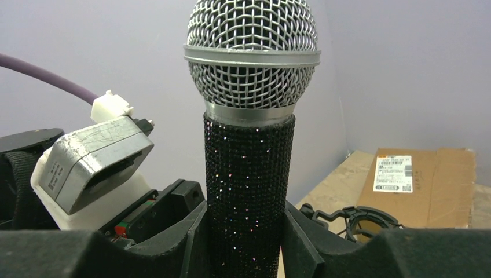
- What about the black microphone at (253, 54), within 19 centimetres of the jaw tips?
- yes
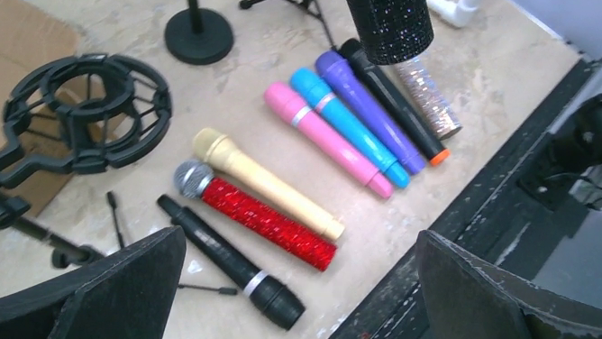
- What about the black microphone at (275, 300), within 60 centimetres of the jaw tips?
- yes
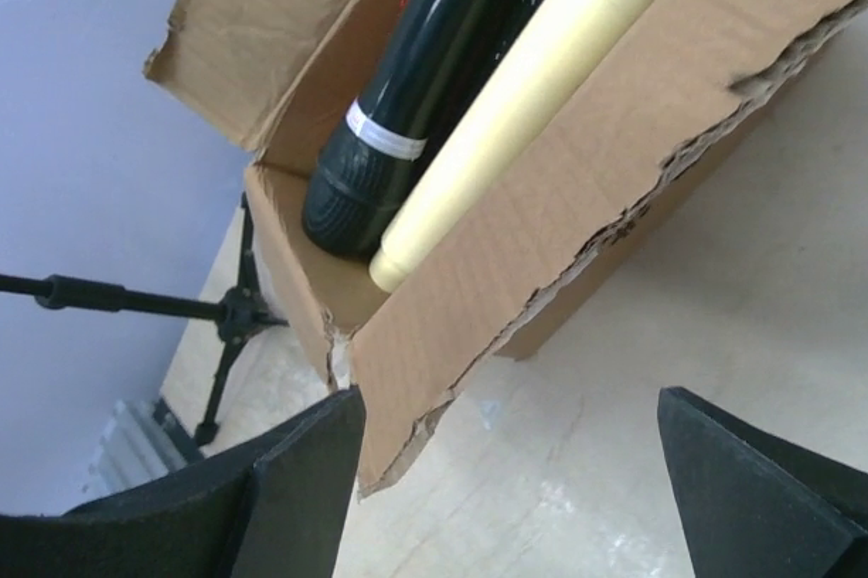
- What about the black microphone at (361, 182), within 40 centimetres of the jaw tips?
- yes
